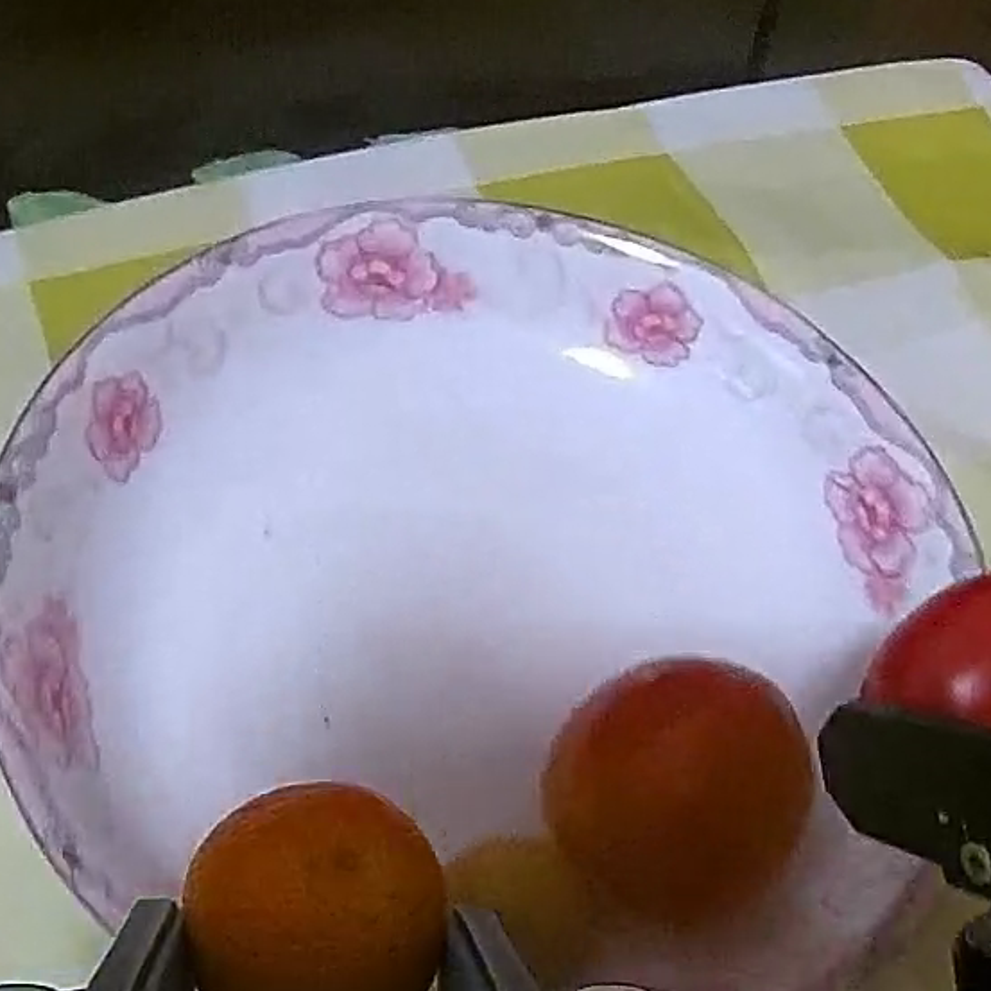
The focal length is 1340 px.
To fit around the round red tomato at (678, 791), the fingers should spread 4.3 centimeters.
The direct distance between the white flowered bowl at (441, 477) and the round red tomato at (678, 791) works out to 9.2 centimeters.
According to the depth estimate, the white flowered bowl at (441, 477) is 26.2 centimeters from the camera.
